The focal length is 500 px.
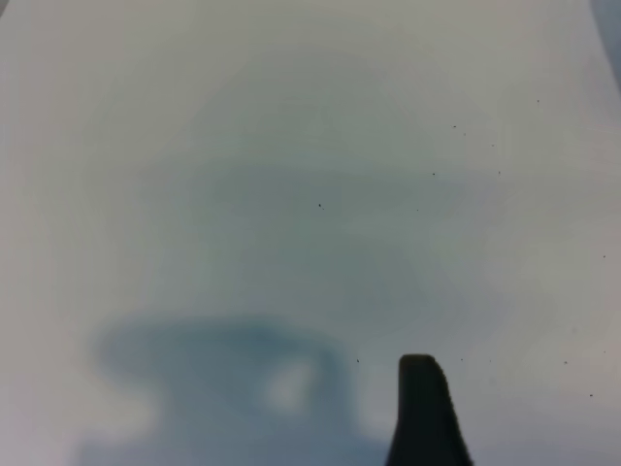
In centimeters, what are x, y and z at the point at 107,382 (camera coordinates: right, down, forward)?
(-8.2, 6.4, 19.8)

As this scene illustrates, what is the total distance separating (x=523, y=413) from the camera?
0.671 ft

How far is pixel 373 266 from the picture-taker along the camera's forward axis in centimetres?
22.0

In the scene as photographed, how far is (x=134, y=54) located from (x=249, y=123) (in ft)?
0.22

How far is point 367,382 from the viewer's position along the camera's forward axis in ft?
0.67

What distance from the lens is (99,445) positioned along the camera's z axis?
0.19m

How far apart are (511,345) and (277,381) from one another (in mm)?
99

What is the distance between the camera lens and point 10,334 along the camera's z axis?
0.20 metres

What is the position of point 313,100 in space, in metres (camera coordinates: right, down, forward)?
(-0.001, -0.058, 0.245)

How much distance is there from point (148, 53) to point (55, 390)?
0.16 m

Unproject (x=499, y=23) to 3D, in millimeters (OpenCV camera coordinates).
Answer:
(96, -103, 265)

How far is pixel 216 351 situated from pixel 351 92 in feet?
0.45

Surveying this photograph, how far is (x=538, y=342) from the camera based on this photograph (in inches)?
8.42

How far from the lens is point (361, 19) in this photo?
0.26 meters

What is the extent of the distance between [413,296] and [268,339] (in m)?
0.07

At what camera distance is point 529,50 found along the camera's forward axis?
0.26 metres

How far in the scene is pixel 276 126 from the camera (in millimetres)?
239

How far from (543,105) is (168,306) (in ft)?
0.66
